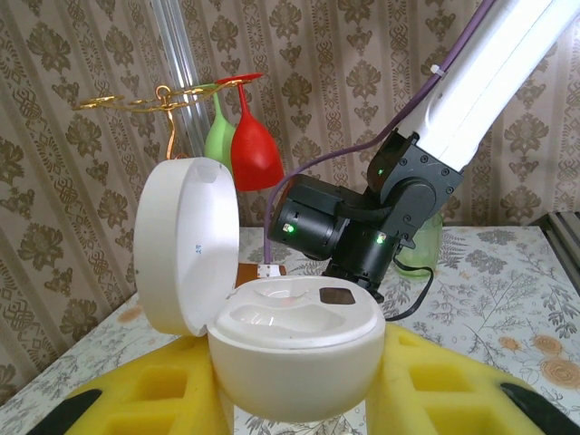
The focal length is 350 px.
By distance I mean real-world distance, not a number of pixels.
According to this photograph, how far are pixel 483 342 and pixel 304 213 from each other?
11.05 inches

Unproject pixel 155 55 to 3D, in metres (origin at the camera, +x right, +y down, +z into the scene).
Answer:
(-0.294, -0.347, 0.748)

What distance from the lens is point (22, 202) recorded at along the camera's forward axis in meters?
0.50

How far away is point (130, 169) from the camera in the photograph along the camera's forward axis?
27.00 inches

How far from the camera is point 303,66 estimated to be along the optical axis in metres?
0.72

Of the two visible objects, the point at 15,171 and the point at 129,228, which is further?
the point at 129,228

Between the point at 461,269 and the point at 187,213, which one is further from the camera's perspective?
the point at 461,269

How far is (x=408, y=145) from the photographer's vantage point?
295mm

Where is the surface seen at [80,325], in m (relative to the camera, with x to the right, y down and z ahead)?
(-0.353, 0.179, 0.580)

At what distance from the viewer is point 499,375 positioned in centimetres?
6.4

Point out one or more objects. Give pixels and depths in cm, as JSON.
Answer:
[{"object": "open charging case", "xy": [290, 350], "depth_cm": 6.2}]

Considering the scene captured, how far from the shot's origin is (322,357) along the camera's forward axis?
6.2cm

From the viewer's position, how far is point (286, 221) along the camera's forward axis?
0.33m

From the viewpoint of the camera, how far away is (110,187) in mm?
641

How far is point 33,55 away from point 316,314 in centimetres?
65.2

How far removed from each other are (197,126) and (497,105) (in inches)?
27.31

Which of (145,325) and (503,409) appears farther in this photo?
(145,325)

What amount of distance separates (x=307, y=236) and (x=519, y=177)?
540 millimetres
